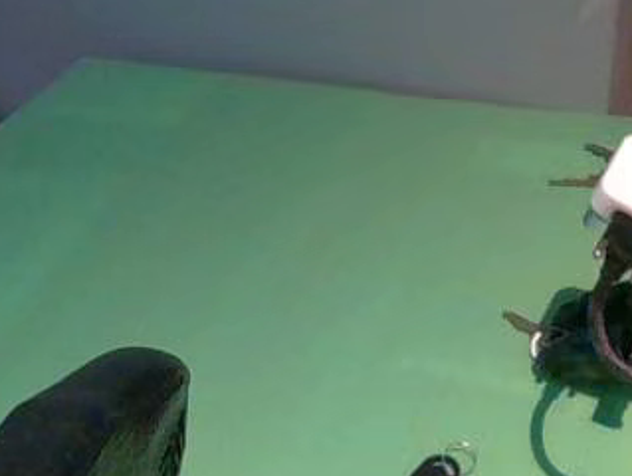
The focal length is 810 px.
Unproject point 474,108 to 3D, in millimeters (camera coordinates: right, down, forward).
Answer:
(121, -97, 614)

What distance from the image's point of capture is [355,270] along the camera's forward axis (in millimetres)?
496

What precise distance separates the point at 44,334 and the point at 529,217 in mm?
309

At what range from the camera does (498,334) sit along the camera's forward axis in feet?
1.441

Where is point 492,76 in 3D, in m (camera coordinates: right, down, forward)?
(0.133, -0.119, 0.608)

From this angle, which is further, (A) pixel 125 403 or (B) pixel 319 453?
(B) pixel 319 453

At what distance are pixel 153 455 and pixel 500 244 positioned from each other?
16.84 inches

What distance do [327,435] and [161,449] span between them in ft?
1.058

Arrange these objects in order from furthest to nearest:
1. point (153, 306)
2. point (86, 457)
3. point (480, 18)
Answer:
point (480, 18) > point (153, 306) > point (86, 457)

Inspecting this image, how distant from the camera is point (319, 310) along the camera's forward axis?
47.5cm

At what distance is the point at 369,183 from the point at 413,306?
0.409ft

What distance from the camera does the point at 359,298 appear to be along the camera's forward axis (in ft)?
1.567

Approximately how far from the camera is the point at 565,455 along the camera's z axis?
37.5 cm

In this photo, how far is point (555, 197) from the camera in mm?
522

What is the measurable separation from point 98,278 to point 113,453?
467 millimetres

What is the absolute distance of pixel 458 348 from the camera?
1.430 ft

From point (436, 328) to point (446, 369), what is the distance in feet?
0.102

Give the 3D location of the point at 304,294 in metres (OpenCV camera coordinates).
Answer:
(-0.006, 0.035, 0.488)

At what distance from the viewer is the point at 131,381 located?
0.086m

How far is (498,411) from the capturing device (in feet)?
1.316

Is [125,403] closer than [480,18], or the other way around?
[125,403]

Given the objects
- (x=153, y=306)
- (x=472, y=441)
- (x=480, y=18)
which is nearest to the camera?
(x=472, y=441)

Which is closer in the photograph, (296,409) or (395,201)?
(296,409)
